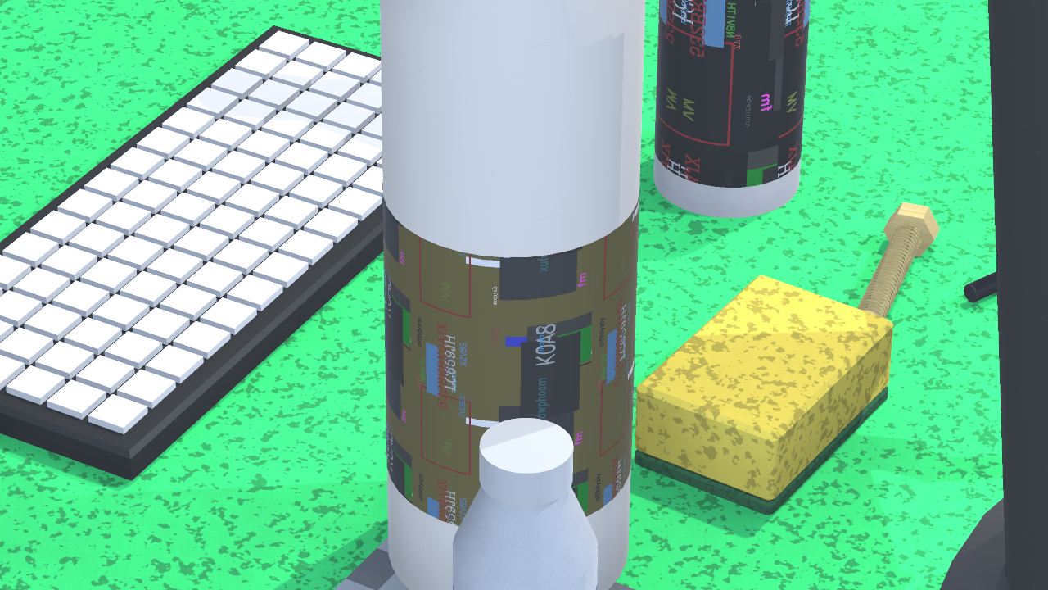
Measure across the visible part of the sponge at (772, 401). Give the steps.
Physical span ≈ 6.9 cm
Opposite edges: (700, 329), (828, 457)
Span in the image = √((828 − 700)² + (457 − 329)²) = 181 px
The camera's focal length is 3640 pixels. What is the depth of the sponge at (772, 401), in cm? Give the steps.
Distance = focal length × physical span / span in the image = 3640 × 6.9 / 181 = 138.8 cm
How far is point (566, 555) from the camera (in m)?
1.17
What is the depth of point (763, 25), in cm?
147.0
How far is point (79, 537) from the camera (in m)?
1.33
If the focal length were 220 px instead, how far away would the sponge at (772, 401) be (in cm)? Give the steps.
Distance = focal length × physical span / span in the image = 220 × 6.9 / 181 = 8.4 cm
